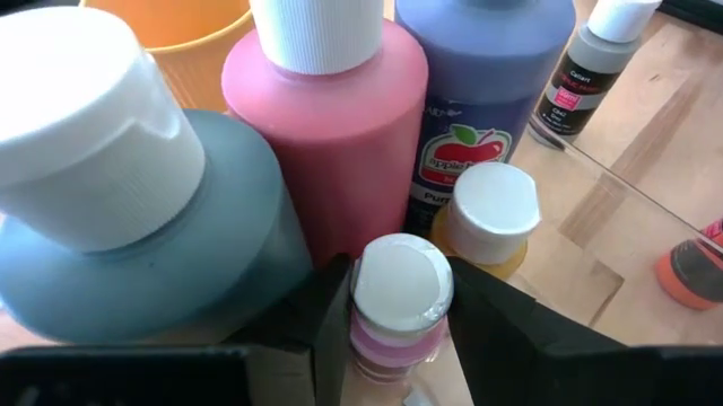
1. In which direction, right or left, would the large grey-blue bottle at (148,248) travel across the frame if it were brought toward the middle?
right
2. To bring the large grey-blue bottle at (148,248) horizontally closer to the white cap at (401,283), is moving it leftward in the image the wrong way?
yes
3. For an observer way out past the white cap at (401,283) and the large grey-blue bottle at (148,248), facing the camera, which would be the background object, the white cap at (401,283) or the large grey-blue bottle at (148,248)?
the large grey-blue bottle
